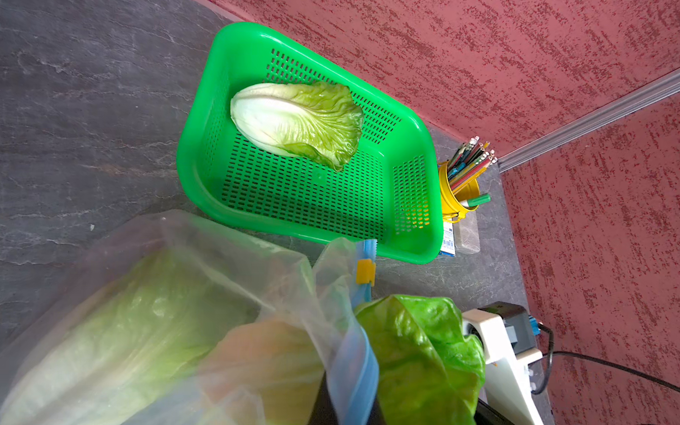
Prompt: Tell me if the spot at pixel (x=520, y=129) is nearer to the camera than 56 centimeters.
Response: No.

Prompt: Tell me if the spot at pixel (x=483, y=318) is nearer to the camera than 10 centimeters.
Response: No.

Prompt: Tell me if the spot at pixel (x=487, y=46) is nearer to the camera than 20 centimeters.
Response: No.

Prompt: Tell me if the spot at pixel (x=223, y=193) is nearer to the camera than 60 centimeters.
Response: Yes.

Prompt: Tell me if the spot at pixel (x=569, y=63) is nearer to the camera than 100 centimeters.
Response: Yes.

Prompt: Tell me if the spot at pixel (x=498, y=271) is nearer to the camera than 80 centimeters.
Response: Yes.

